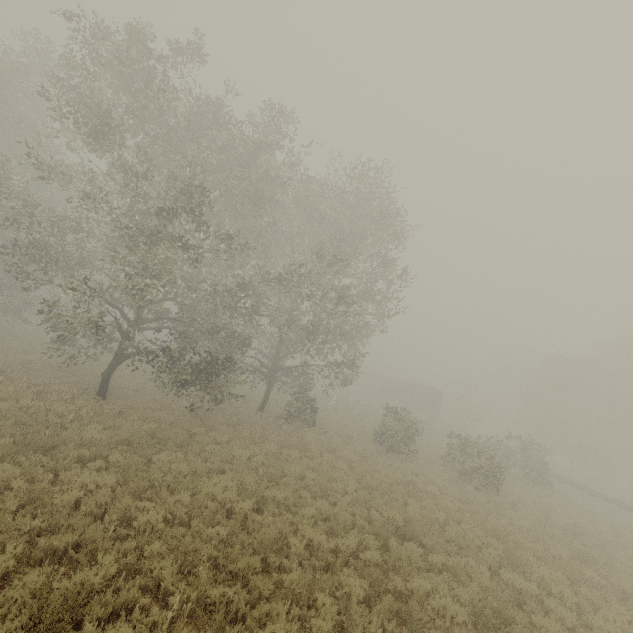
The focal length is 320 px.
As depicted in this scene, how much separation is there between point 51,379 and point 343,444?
16001 mm

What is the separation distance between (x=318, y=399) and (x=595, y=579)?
30052 mm

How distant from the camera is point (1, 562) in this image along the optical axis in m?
4.95

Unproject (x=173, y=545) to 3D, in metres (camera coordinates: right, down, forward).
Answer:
(-3.03, 4.85, 6.70)

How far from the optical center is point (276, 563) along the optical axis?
7086 mm

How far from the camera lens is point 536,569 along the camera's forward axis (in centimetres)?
984

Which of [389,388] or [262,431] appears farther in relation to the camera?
[389,388]

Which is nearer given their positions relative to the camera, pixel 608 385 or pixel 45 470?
pixel 45 470

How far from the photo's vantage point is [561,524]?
49.3 ft

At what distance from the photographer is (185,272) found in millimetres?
13273

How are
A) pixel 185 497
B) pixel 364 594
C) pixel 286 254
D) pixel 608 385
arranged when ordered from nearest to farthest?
1. pixel 364 594
2. pixel 185 497
3. pixel 286 254
4. pixel 608 385

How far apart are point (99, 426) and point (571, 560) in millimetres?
17729

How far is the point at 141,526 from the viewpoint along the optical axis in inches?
272

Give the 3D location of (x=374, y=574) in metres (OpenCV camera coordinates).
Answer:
(1.37, 6.11, 7.50)

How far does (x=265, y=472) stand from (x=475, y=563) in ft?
22.9

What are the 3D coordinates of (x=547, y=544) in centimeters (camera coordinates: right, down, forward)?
(912, 900, 1250)

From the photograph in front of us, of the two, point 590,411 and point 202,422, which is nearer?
point 202,422

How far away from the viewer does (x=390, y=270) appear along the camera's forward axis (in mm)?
19406

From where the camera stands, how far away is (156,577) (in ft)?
19.0

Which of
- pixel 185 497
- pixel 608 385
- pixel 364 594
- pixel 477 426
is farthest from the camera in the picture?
pixel 477 426

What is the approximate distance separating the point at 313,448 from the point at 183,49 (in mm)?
18997

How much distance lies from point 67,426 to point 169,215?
8384mm

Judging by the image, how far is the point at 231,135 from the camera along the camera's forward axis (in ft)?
48.0
